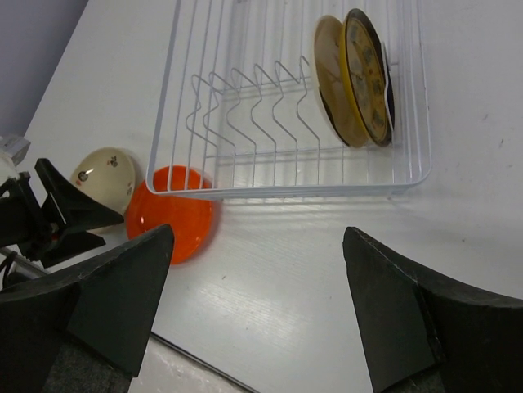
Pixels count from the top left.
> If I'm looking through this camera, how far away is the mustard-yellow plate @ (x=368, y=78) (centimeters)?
Approximately 34.5 centimeters.
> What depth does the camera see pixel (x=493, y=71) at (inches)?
Approximately 15.1 inches.
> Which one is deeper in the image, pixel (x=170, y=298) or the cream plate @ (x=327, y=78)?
Pixel (x=170, y=298).
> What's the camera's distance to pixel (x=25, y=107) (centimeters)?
Approximately 70.2 centimeters.
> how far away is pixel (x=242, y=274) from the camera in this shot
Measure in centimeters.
Approximately 42.8 centimeters.
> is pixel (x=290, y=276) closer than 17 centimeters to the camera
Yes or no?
No.
